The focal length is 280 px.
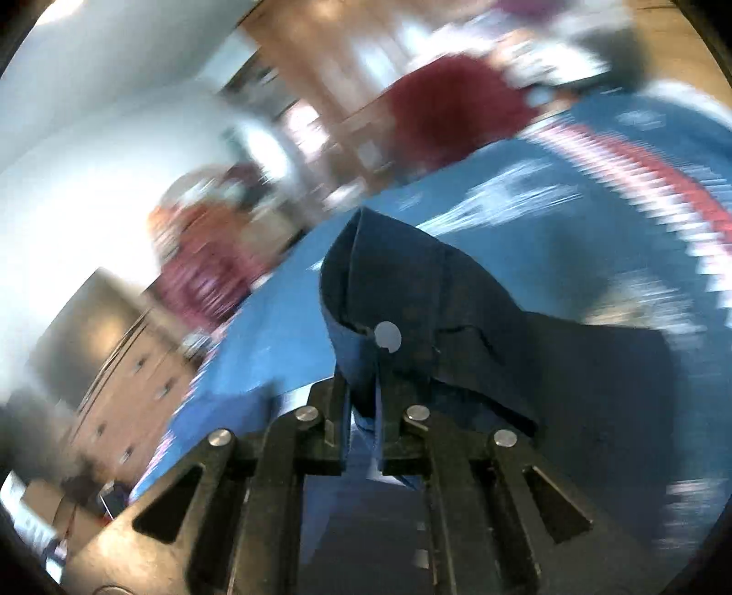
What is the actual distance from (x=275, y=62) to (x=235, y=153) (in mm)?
1031

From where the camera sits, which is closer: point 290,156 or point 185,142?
point 185,142

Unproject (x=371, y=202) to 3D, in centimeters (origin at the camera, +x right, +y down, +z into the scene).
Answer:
(3.2, -36.0, 110.1)

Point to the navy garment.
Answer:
(412, 284)

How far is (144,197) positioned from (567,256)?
240.4 cm

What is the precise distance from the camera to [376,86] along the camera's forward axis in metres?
1.51

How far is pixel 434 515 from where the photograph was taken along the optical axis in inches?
1.78

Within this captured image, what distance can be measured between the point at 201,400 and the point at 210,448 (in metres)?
0.80

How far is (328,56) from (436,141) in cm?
107.2

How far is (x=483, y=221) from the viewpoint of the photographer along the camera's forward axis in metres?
0.56

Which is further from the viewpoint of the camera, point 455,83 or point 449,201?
point 455,83

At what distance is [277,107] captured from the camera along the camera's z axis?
7.413 ft

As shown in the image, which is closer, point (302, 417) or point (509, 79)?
point (302, 417)

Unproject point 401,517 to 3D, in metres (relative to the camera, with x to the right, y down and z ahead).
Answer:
(0.041, 0.242, 0.228)

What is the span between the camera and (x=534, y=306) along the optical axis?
0.34 meters

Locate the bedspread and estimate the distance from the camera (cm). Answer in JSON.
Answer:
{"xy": [526, 220], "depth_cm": 47.0}

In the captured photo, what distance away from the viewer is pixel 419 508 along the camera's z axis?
0.750ft

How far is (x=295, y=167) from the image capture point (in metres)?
2.45

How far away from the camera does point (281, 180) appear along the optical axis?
2283mm
